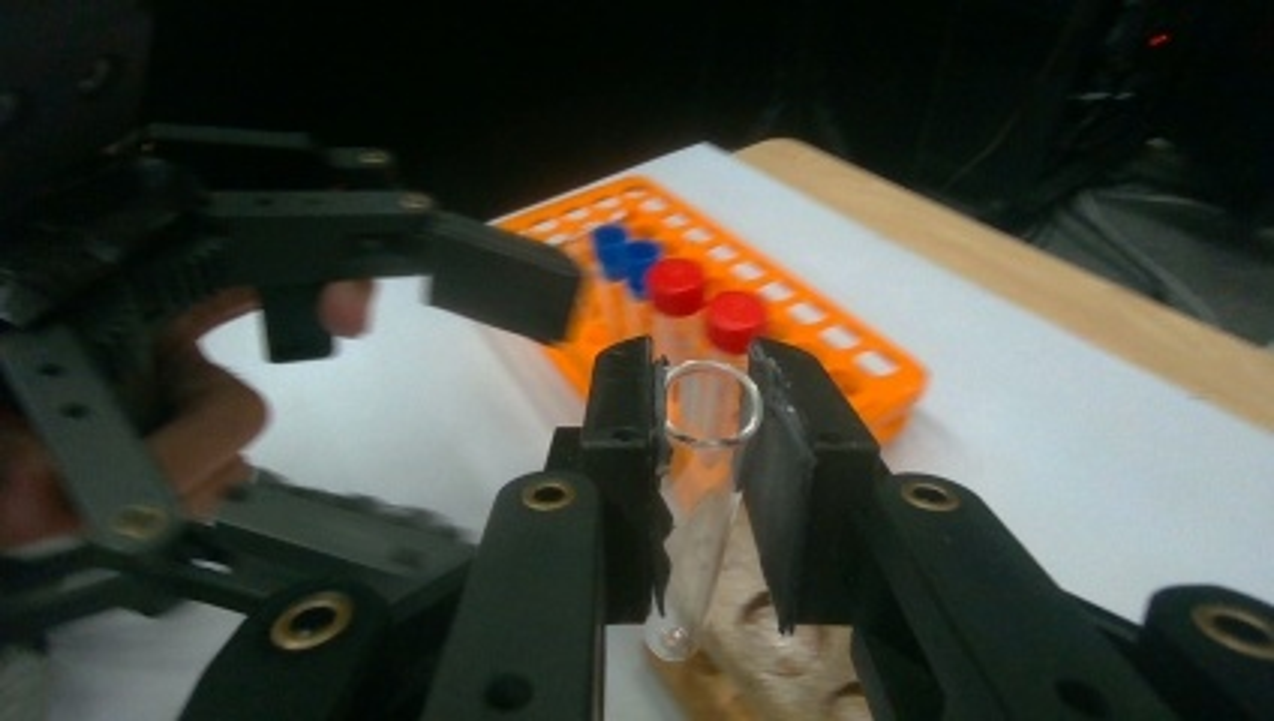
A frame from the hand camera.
Q1. camera to the orange rack distance pls
[centimetres] Answer in a sentence.
A1. It's 29.1cm away.

Q2. Let's figure out how wide the red cap at pixel [737, 307] is. [centimetres] Tell me briefly.
A2. Just about 1.8cm.

